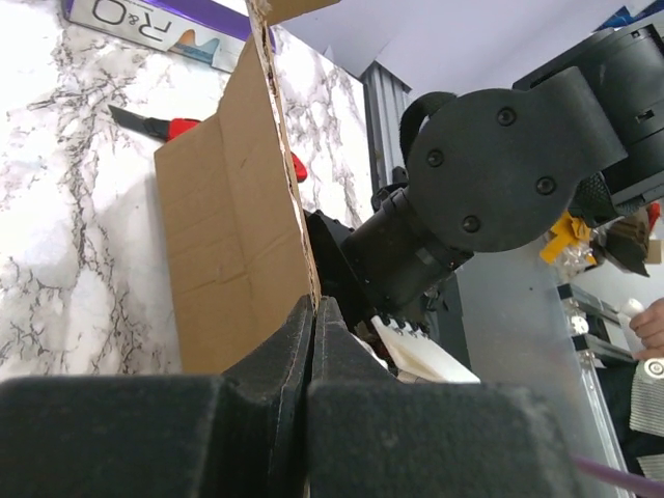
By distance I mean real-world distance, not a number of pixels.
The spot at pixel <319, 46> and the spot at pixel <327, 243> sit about 0.517 m from each other.
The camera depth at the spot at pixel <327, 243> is 0.240 m.
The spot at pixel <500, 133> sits 0.143 m from the camera.
